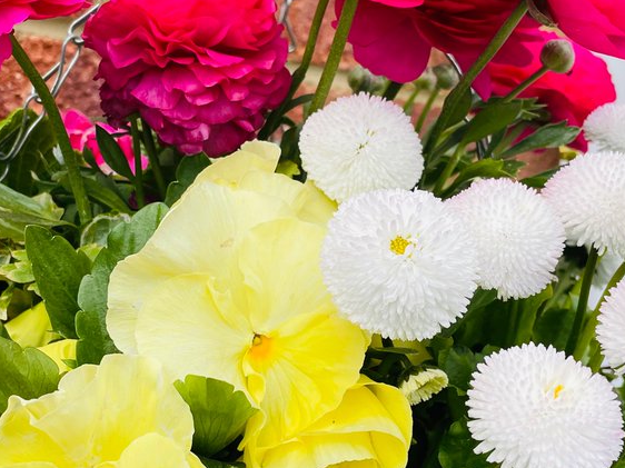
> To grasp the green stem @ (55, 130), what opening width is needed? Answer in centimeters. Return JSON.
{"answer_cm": 0.6}
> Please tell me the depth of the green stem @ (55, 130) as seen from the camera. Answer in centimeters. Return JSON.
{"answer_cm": 72.4}
